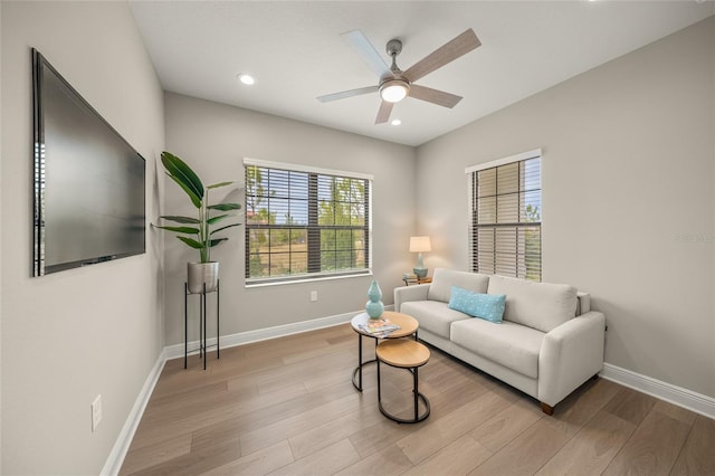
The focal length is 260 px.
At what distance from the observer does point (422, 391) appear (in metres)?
2.11

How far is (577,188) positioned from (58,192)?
11.9 ft

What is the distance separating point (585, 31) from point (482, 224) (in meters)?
2.07

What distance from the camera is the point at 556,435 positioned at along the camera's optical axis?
5.44ft

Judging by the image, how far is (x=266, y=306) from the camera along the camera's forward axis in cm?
315

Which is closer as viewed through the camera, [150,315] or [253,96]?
[150,315]

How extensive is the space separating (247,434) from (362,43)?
8.45 ft

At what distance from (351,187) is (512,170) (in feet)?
6.95

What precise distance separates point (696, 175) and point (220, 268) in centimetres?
427

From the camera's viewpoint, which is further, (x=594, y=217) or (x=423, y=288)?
(x=423, y=288)

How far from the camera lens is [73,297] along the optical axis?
107 cm

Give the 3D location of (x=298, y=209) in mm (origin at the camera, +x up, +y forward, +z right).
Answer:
(384, 3438, -791)

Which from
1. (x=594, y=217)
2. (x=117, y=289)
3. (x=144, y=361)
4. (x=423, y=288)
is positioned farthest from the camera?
(x=423, y=288)

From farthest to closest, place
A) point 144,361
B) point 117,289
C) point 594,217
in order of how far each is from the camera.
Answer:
point 594,217, point 144,361, point 117,289

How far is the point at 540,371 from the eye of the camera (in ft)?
6.04

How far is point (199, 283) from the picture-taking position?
7.91 feet

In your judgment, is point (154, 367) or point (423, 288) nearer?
point (154, 367)

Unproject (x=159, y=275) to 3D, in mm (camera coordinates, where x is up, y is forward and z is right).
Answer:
(-363, 2473, -1923)

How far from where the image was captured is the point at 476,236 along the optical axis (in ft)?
11.7

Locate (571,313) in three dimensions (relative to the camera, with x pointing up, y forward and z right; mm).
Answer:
(-648, 2191, 1839)

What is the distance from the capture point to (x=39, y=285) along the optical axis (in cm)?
88

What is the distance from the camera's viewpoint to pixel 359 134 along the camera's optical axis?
387cm

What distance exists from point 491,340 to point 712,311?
1.50m
